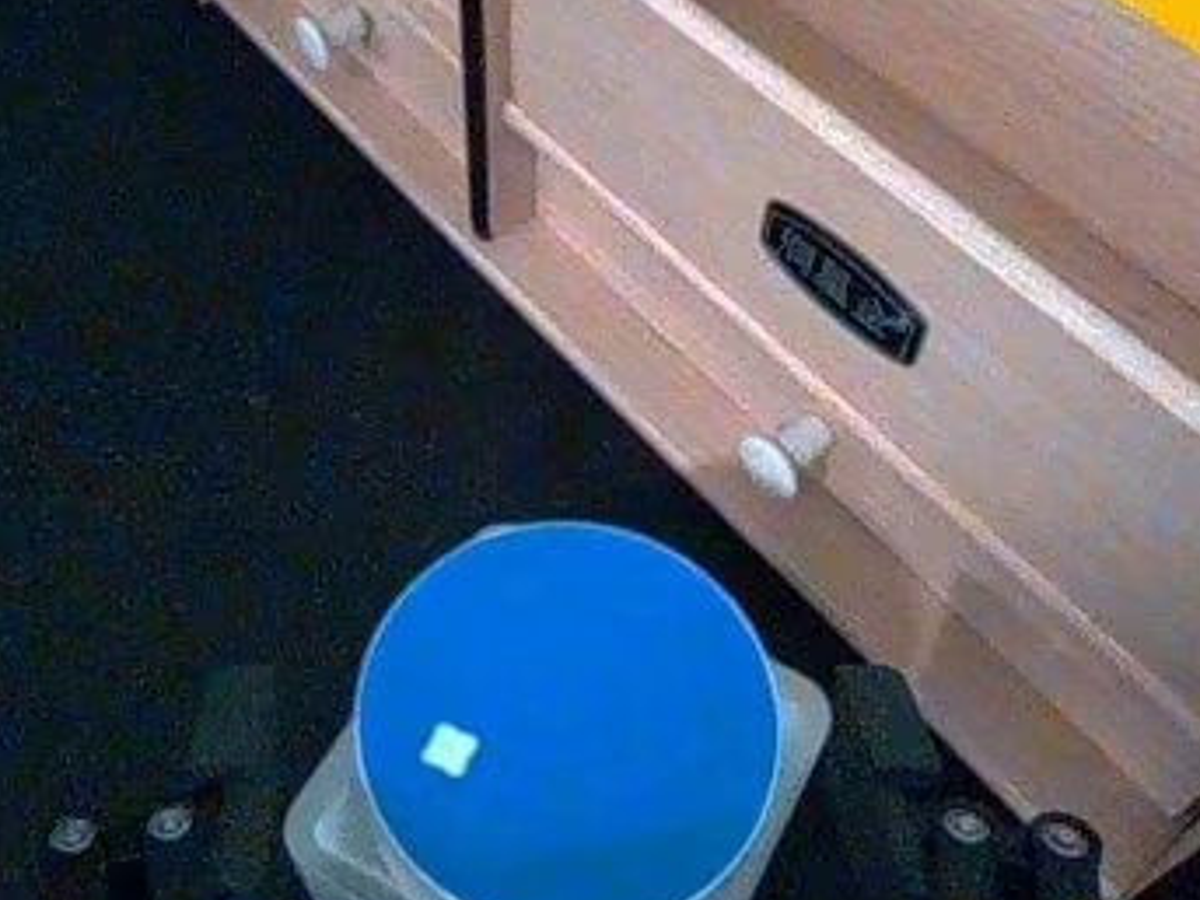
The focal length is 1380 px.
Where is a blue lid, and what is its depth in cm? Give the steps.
Position in the image: (565, 726)
Edges: (355, 730), (778, 730)
Span in pixels = 778 - 355 = 423 px
True span ≈ 5.2 cm
Distance from the camera = focal length * true span / span in pixels = 1380 * 5.2 / 423 = 17.0 cm
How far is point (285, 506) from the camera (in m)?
0.253
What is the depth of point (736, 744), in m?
0.169
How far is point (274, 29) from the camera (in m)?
0.324
